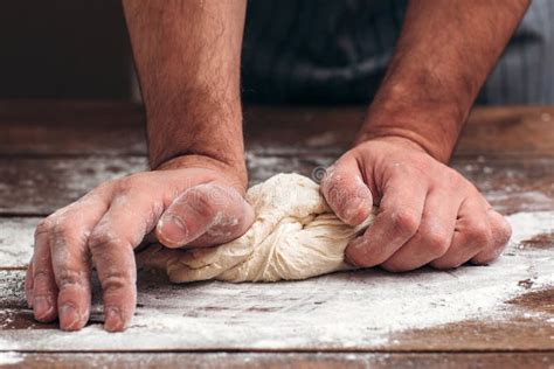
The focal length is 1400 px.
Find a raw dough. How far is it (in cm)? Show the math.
Location: (269, 239)
Edge pixels: (145, 265), (372, 214)
Size in pixels = sqrt((372 - 145)^2 + (265 - 214)^2) = 233 px
True size: about 17.0 cm
Distance from the camera = focal length * true size / size in pixels = 1400 * 17.0 / 233 = 102.1 cm
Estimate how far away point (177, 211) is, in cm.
97.0
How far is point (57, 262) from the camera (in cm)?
94.7
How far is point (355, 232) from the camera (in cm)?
103.2
